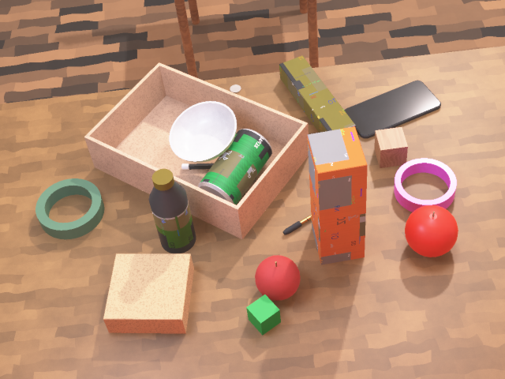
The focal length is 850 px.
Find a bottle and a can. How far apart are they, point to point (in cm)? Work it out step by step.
Bottle: pixel (171, 213), depth ≈ 122.5 cm
Can: pixel (237, 166), depth ≈ 131.1 cm
Gap in the image plane ≈ 11.7 cm
Depth gap = 131.1 − 122.5 = 8.6 cm
Straight-line distance = √(gap in the image plane² + depth gap²) = √(11.7² + 8.6²) = 14.5 cm
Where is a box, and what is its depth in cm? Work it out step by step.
Position in the image: (149, 293)
Edges: (108, 292), (190, 293)
Span in pixels = √((190 − 108)² + (293 − 292)²) = 82 px
Physical span ≈ 11.7 cm
Distance from the camera = focal length × physical span / span in pixels = 850 × 11.7 / 82 = 121.3 cm
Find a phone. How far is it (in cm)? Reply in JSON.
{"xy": [393, 108], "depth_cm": 144.7}
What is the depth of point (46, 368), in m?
1.195
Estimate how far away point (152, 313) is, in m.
1.191
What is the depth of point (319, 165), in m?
1.113
